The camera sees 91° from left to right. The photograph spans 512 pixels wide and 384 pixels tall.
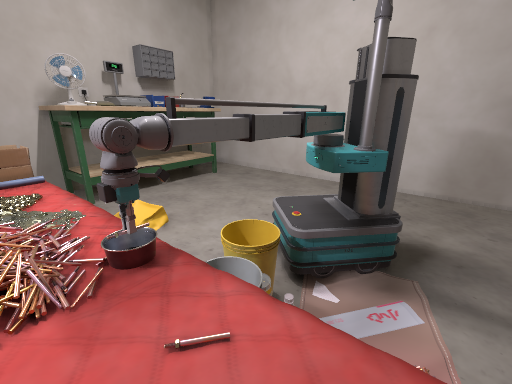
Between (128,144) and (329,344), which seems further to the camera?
(128,144)

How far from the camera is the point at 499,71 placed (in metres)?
1.92

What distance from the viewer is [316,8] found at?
258.5 centimetres

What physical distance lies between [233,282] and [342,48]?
2767mm

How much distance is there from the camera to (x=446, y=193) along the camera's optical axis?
2.30m

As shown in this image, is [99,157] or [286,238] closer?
[286,238]

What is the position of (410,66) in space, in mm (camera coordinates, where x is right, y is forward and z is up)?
(657, 1066, 534)

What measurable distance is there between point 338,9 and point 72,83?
2642mm

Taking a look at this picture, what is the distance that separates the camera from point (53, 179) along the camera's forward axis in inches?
92.56

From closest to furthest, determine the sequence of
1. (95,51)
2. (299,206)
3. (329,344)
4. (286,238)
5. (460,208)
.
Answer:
(329,344), (286,238), (299,206), (460,208), (95,51)

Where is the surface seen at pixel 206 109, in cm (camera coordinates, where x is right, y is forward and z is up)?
(-56.5, 286.1, 94.2)

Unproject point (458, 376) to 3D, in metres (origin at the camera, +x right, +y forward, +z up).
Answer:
(0.620, 0.767, -0.565)

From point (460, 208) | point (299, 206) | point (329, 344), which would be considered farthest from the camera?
point (460, 208)

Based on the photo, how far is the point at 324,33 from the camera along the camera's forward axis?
2.60 meters

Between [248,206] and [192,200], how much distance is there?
0.53 m

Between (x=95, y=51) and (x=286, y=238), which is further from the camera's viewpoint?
(x=95, y=51)

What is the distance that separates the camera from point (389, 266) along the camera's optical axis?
131.2 cm

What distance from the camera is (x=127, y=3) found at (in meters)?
2.57

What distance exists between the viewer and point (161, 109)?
242.0 centimetres

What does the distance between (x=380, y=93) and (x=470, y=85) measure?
63.36 inches

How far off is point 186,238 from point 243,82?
2500mm

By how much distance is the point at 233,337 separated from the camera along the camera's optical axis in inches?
14.60

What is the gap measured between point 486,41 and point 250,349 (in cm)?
273.9
